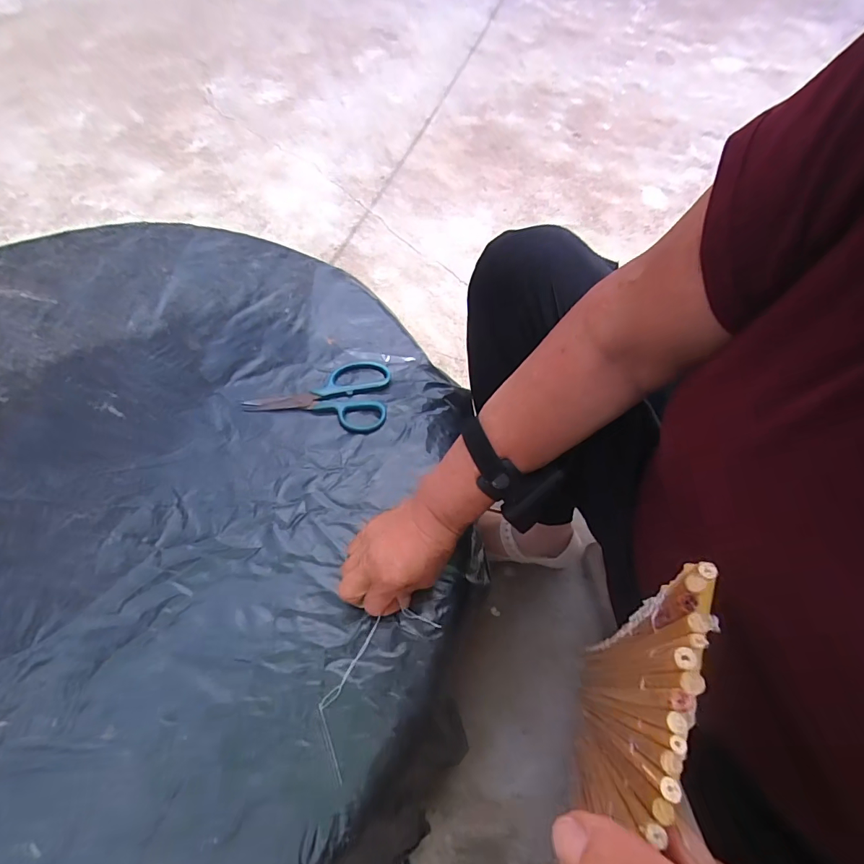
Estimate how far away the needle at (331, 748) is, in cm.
39.4
